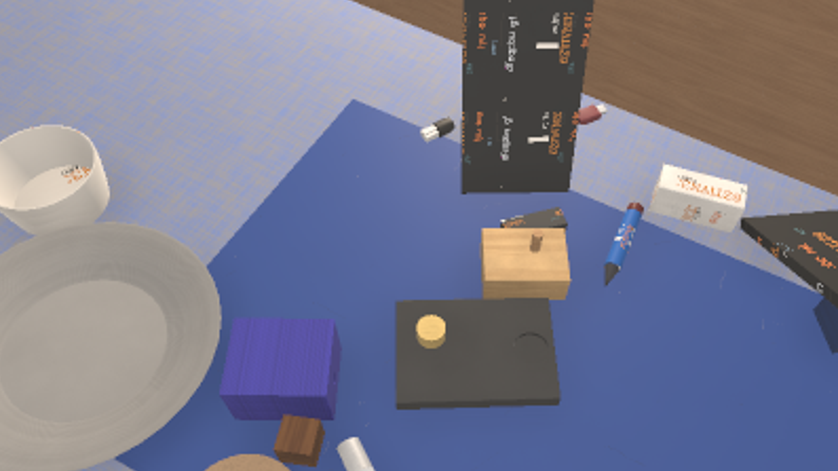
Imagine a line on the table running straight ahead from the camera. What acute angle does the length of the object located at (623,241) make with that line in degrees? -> Around 27°.
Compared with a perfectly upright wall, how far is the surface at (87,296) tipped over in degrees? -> Around 90°.
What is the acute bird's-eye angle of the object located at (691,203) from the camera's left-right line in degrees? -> Around 20°.
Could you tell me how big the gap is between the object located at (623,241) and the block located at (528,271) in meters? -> Around 0.035 metres.
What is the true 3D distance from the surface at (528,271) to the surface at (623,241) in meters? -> Around 0.104 metres.
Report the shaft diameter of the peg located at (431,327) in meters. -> Around 0.024 metres.
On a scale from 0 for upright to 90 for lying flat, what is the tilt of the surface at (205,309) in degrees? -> Around 66°.
